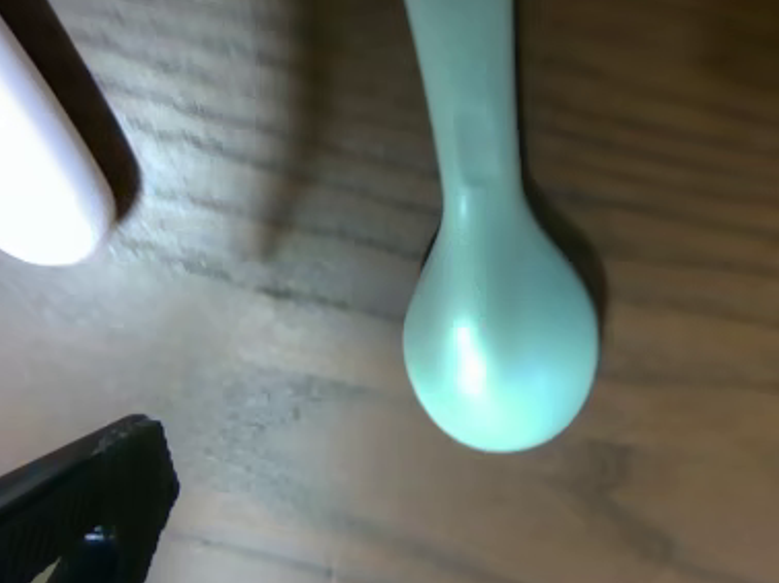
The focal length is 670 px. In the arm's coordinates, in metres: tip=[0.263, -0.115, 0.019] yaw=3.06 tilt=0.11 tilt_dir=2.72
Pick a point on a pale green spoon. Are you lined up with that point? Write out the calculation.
Pale green spoon: at (501, 316)
Going straight down, the gripper lands at: (465, 369)
Gap right in the picture ~ 0.007 m
Gap up in the picture ~ 0.011 m
Picture right, in the arm's axes = (cos(yaw), sin(yaw)) = (cos(3.06), sin(3.06)) = (-0.997, 0.082)
Picture up, in the arm's axes = (-sin(yaw), cos(yaw)) = (-0.082, -0.997)
Move = gap right * picture right + gap up * picture up = 0.007 * (-0.997, 0.082) + 0.011 * (-0.082, -0.997) = (-0.008, -0.010) m
Target = tip + move = (0.263, -0.115) + (-0.008, -0.010) = (0.255, -0.125) m
Distance to move = sqrt((-0.008)**2 + (-0.010)**2) = 0.013 m
Lined up (within 0.02 m)? 0.013 < 0.02, so yes
